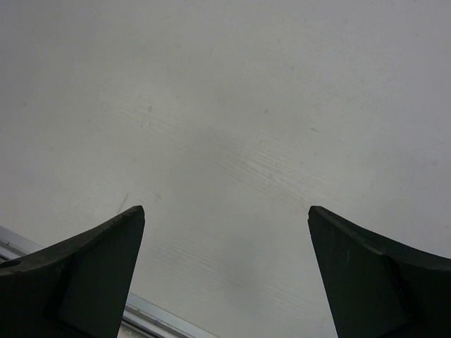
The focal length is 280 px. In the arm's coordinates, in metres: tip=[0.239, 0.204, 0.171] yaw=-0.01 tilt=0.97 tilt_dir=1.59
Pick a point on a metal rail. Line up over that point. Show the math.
Metal rail: at (148, 313)
Where the gripper would land: (231, 209)
Gap right in the picture ~ -0.098 m
Gap up in the picture ~ -0.120 m
Picture right, in the arm's axes = (cos(yaw), sin(yaw)) = (cos(-0.01), sin(-0.01)) = (1.000, -0.010)
Picture up, in the arm's axes = (-sin(yaw), cos(yaw)) = (0.010, 1.000)
Move = gap right * picture right + gap up * picture up = -0.098 * (1.000, -0.010) + (-0.120) * (0.010, 1.000) = (-0.099, -0.119) m
Target = tip + move = (0.239, 0.204) + (-0.099, -0.119) = (0.140, 0.085) m
Distance to move = sqrt((-0.099)**2 + (-0.119)**2) = 0.155 m
Lined up to begin with (within 0.02 m)? 0.155 >= 0.02, so no
